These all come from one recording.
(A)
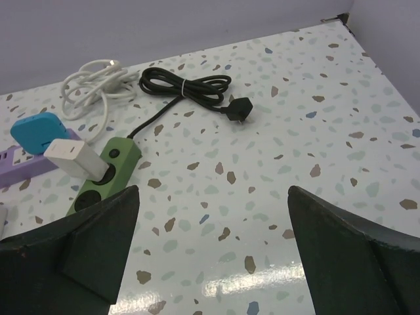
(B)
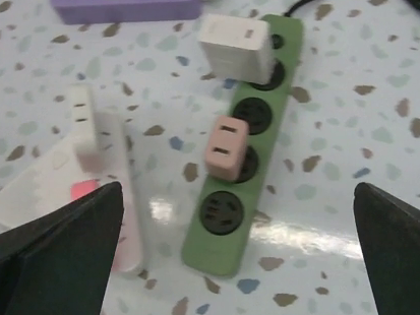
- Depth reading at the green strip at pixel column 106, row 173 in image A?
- It's about 36.1 cm away.
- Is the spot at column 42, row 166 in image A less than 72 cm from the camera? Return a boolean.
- true
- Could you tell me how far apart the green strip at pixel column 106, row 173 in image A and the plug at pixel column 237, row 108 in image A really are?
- It comes to 21.2 cm.
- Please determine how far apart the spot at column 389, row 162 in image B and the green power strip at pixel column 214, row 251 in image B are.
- About 17.6 cm apart.
